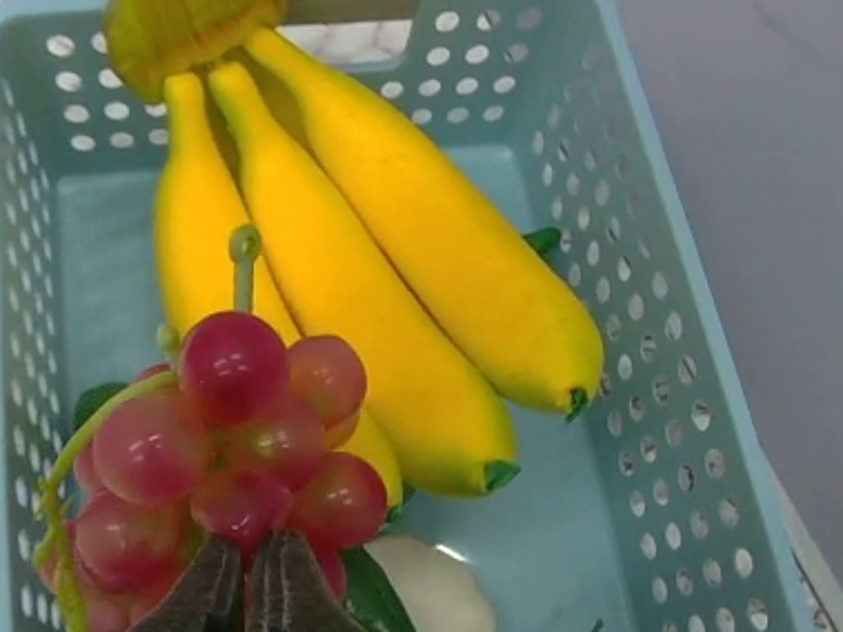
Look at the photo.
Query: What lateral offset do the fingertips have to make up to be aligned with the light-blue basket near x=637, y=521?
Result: Probably 12.6 centimetres right.
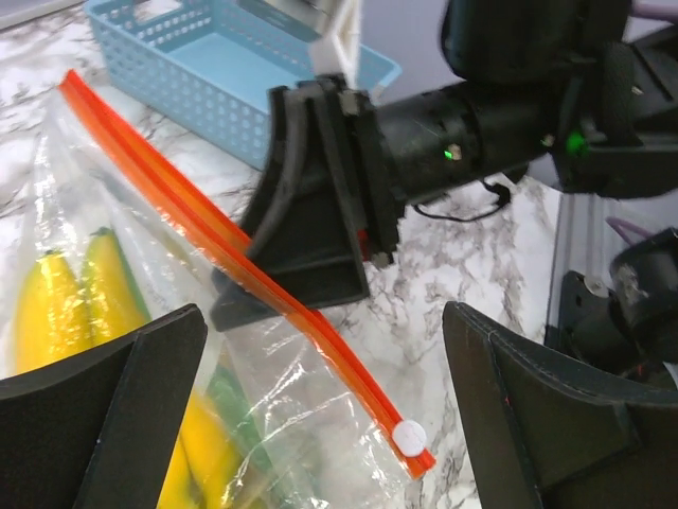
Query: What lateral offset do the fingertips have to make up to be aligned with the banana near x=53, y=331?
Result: Probably 13.2 centimetres left.
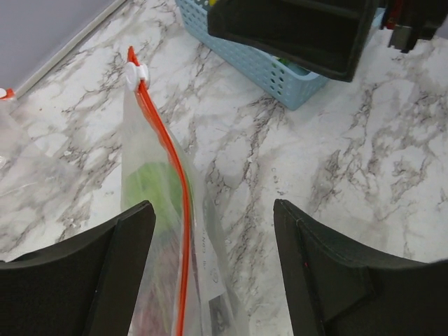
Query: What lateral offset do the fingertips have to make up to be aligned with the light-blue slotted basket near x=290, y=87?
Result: Probably 9.8 centimetres right.
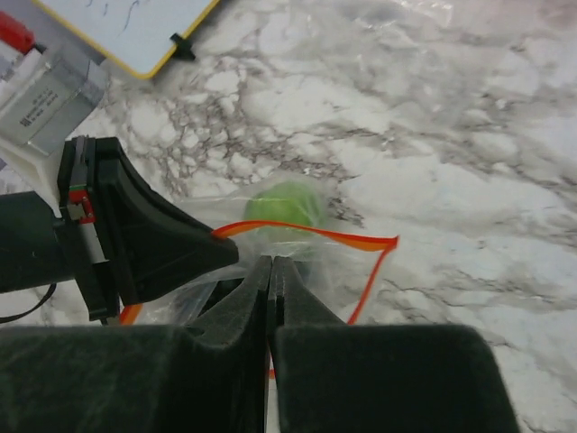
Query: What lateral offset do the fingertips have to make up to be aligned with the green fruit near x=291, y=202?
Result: Probably 1.0 centimetres right.
